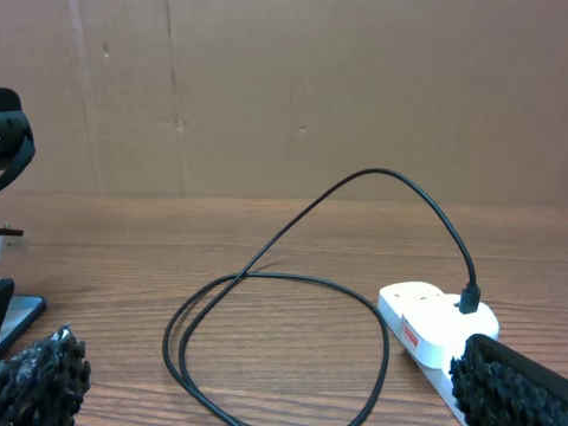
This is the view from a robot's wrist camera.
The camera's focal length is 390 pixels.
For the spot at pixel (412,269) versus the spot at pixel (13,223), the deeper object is the spot at pixel (13,223).
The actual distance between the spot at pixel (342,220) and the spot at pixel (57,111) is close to 47.3 centimeters.
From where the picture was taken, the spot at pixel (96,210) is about 58.6 centimeters away.
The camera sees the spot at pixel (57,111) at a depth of 59.1 centimeters.
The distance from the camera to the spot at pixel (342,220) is 56.3 centimeters.
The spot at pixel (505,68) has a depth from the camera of 53.9 centimeters.
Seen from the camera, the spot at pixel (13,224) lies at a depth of 54.3 centimeters.
